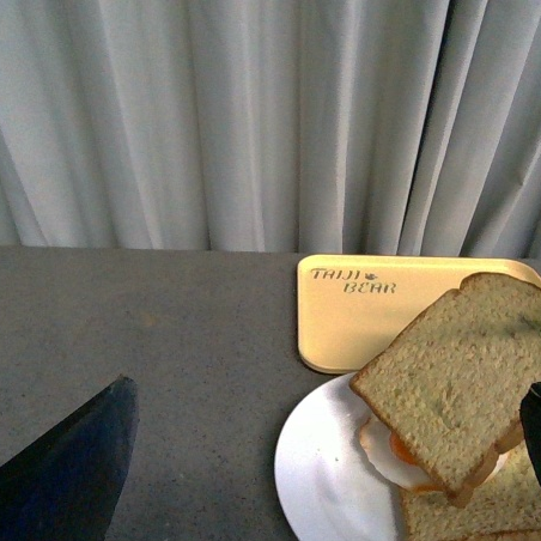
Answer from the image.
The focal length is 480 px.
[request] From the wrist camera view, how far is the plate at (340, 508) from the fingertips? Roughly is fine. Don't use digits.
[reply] twenty-seven centimetres
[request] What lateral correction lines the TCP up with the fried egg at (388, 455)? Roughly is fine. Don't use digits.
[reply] right seven centimetres
